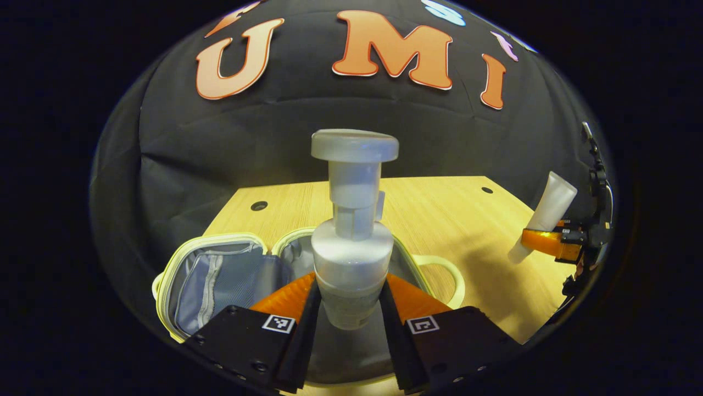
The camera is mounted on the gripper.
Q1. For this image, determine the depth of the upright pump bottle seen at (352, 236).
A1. The upright pump bottle seen at (352, 236) sits about 9.2 cm away.

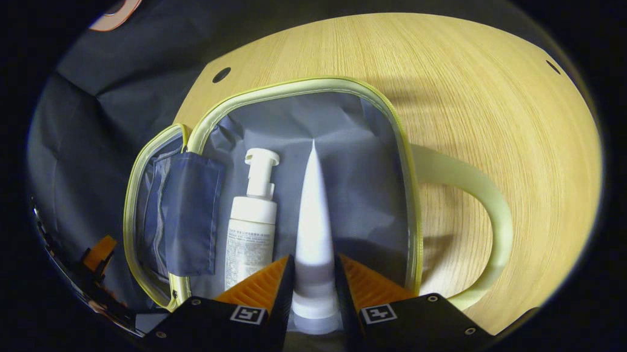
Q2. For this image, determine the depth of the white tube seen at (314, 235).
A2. The white tube seen at (314, 235) sits about 13.1 cm away.

